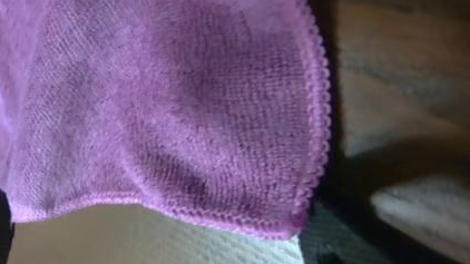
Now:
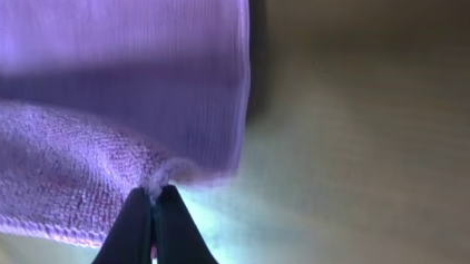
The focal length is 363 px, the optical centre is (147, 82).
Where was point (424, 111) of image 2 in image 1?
out of view
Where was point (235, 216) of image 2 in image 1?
out of view
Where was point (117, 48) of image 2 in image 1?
out of view
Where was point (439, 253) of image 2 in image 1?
out of view
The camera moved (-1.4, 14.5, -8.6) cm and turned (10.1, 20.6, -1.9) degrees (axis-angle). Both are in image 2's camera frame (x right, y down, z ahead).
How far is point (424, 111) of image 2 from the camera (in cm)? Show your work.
Match in image 1: out of view, so can't triangulate
Estimated depth ≈ 14.8 cm
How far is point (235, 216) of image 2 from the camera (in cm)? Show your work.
Match in image 1: out of view, so can't triangulate
Estimated depth ≈ 17.9 cm
